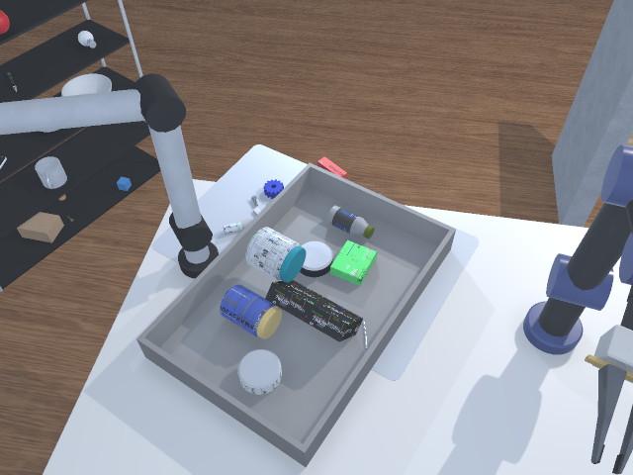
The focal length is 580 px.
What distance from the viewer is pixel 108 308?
7.065ft

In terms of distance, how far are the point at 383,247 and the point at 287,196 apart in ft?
0.859

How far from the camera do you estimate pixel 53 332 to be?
2091 millimetres

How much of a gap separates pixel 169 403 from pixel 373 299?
473 mm

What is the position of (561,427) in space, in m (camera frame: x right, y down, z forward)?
(0.459, 0.355, 1.085)

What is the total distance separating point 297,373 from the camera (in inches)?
45.59

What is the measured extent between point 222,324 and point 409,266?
17.38 inches

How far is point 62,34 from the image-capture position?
2.180 meters

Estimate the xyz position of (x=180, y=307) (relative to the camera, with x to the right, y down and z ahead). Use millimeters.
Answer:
(-282, 145, 1199)

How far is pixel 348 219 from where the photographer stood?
1360 mm

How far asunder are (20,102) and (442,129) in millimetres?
2127

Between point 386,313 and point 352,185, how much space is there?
330 mm

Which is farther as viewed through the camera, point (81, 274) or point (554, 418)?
point (81, 274)

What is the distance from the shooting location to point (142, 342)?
44.31 inches

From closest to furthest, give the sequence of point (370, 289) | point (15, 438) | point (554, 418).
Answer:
1. point (554, 418)
2. point (370, 289)
3. point (15, 438)

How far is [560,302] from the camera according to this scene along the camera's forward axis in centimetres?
109.7

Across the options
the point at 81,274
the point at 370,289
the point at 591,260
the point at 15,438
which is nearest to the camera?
the point at 591,260

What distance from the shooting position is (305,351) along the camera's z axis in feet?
3.901

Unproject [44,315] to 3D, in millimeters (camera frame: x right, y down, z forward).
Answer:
(-1007, 287, 2138)

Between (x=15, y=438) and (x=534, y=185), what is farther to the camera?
(x=534, y=185)

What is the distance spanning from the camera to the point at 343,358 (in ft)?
3.864

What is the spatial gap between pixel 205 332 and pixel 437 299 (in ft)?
1.665
